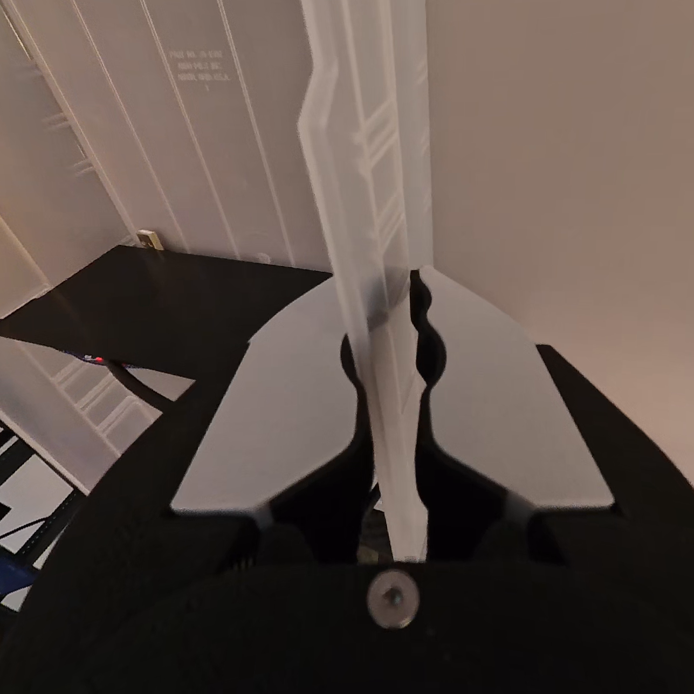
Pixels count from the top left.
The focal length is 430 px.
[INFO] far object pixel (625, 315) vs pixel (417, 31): Pixel (625, 315)
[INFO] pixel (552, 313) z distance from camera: 0.185m
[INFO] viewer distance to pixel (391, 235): 0.113m
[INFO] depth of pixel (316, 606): 0.054m
